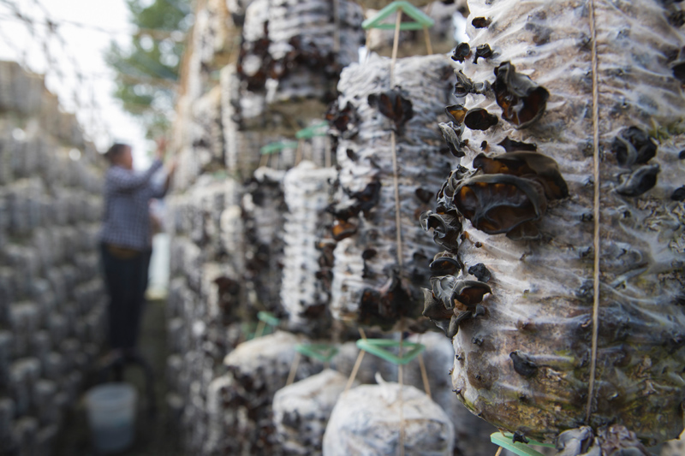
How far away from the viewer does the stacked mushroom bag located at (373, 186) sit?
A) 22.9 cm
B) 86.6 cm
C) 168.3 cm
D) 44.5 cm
D

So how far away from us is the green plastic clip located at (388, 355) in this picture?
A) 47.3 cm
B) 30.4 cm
A

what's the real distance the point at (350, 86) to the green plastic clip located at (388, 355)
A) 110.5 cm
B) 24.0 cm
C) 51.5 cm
B

